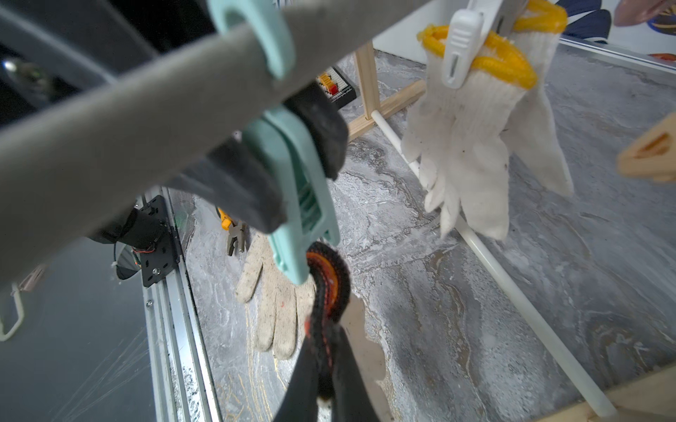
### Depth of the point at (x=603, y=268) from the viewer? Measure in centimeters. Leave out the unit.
24.8

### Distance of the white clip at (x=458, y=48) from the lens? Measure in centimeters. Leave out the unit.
14.2

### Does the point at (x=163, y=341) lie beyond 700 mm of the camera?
no

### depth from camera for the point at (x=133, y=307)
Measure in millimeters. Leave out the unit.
430

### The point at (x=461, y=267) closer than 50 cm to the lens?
yes

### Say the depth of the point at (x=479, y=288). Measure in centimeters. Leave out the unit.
27.4

